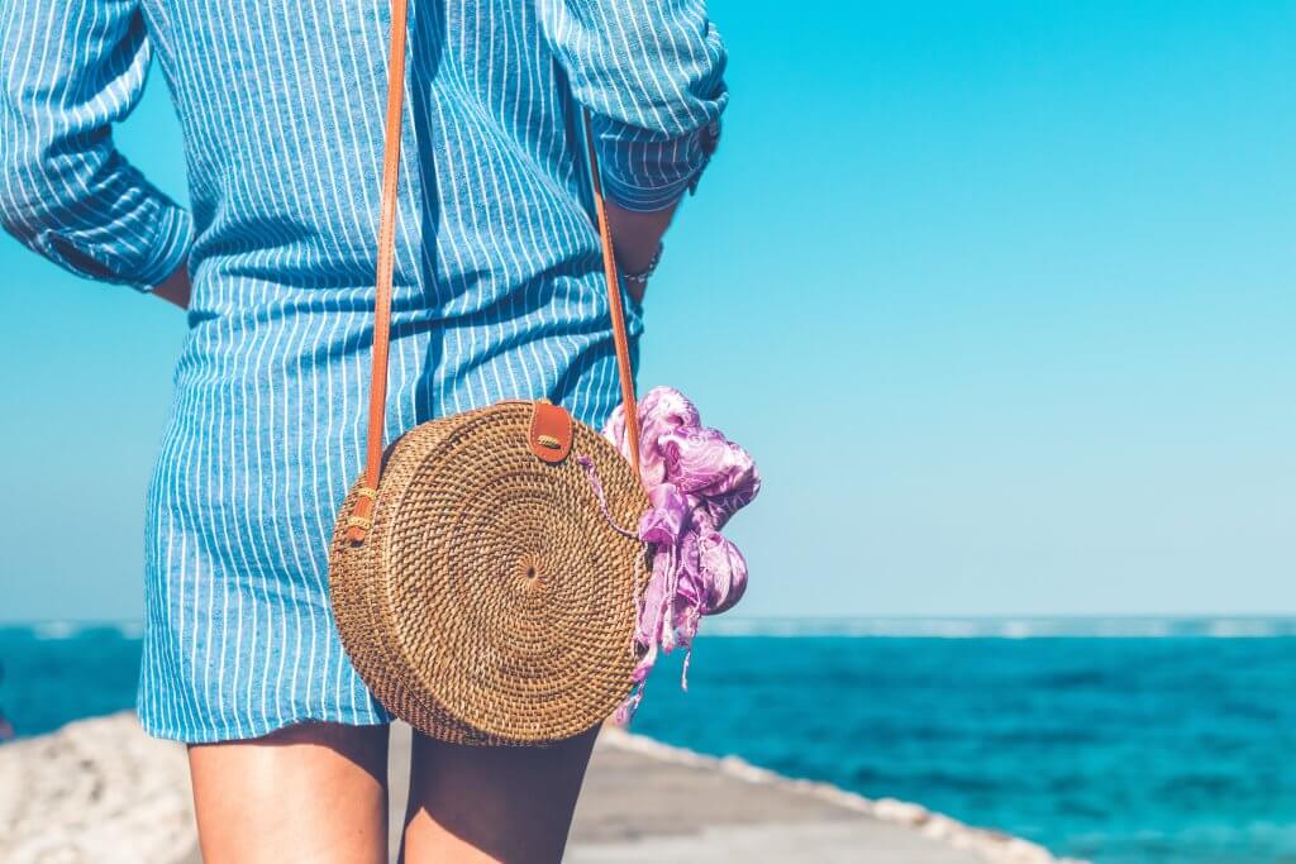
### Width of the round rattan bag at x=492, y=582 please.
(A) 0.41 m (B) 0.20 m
B

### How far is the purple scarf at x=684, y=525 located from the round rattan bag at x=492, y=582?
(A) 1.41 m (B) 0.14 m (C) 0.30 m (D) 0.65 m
B

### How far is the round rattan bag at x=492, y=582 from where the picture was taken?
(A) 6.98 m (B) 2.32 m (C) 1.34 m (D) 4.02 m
C

